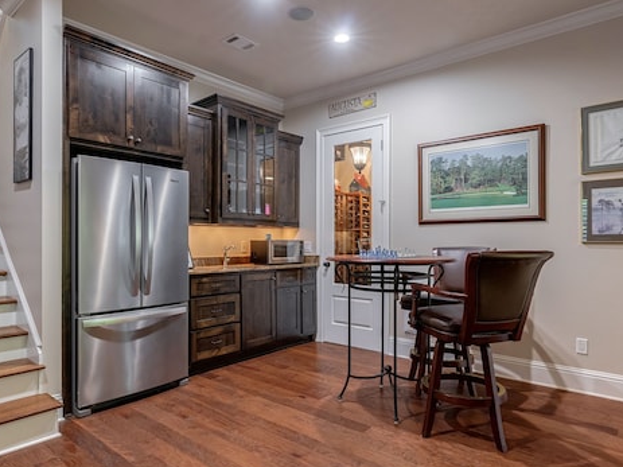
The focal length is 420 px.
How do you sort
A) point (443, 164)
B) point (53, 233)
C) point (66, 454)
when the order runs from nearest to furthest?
1. point (66, 454)
2. point (53, 233)
3. point (443, 164)

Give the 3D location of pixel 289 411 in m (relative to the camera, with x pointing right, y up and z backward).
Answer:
(-0.16, -1.20, -2.80)

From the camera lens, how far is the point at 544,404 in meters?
3.14

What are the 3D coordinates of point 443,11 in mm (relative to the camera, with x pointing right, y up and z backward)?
(986, 1693, -3307)

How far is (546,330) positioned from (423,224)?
1.35 meters

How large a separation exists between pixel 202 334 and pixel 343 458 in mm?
1735

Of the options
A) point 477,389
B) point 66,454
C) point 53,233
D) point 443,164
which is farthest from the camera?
point 443,164

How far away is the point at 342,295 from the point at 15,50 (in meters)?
3.76

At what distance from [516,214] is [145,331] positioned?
10.4 ft

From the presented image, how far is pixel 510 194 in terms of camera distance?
12.4 ft

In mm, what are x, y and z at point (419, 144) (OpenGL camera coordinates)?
(1044, 880, -4272)

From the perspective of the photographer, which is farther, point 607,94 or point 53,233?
point 607,94

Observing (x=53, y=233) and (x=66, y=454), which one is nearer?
(x=66, y=454)

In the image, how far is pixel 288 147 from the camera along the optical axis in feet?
16.5

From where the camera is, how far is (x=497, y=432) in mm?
2421

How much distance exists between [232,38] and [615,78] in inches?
118

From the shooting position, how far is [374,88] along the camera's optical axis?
4582 millimetres

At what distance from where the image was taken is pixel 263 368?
376cm

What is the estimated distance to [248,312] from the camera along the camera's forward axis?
3.95 meters

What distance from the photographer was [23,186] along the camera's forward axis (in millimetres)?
2720

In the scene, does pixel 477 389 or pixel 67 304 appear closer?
pixel 67 304

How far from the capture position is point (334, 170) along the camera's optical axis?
4.88m

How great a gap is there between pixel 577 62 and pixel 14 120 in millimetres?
4321
